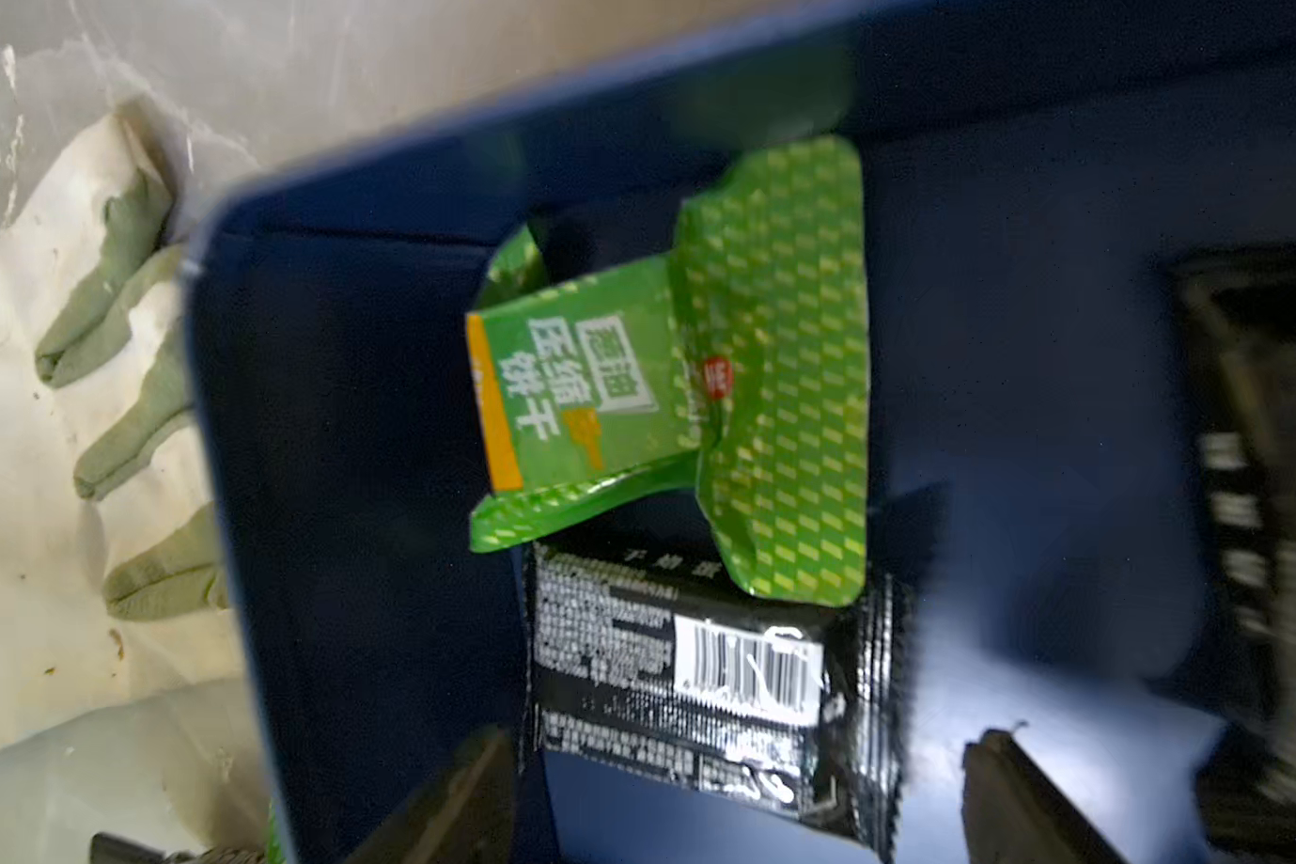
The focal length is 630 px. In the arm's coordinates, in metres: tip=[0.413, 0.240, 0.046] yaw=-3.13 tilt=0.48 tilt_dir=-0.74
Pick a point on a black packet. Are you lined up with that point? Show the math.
Black packet: pixel (714, 692)
Spot straight below the gripper: (761, 690)
Offset right in the picture ≈ -0.009 m
Offset up in the picture ≈ -0.003 m
Picture right, in the arm's axes = (cos(yaw), sin(yaw)) = (cos(-3.13), sin(-3.13)) = (-1.000, -0.012)
Picture up, in the arm's axes = (-sin(yaw), cos(yaw)) = (0.012, -1.000)
Move = offset right × picture right + offset up × picture up = -0.009 × (-1.000, -0.012) + (-0.003) × (0.012, -1.000) = (0.009, 0.003) m
New position = tip + move = (0.413, 0.240) + (0.009, 0.003) = (0.422, 0.243) m
Distance to move = √(0.009² + 0.003²) = 0.009 m
Lined up (within 0.02 m)? 0.009 < 0.02, so yes
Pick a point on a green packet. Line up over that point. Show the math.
Green packet: pixel (587, 410)
Spot straight below the gripper: (761, 690)
Offset right in the picture ≈ -0.029 m
Offset up in the picture ≈ 0.046 m
Picture right, in the arm's axes = (cos(yaw), sin(yaw)) = (cos(-3.13), sin(-3.13)) = (-1.000, -0.012)
Picture up, in the arm's axes = (-sin(yaw), cos(yaw)) = (0.012, -1.000)
Move = offset right × picture right + offset up × picture up = -0.029 × (-1.000, -0.012) + 0.046 × (0.012, -1.000) = (0.030, -0.046) m
New position = tip + move = (0.413, 0.240) + (0.030, -0.046) = (0.443, 0.194) m
Distance to move = √(0.030² + (-0.046)²) = 0.055 m
Lined up to begin with (within 0.02 m)? 0.055 ≥ 0.02, so no
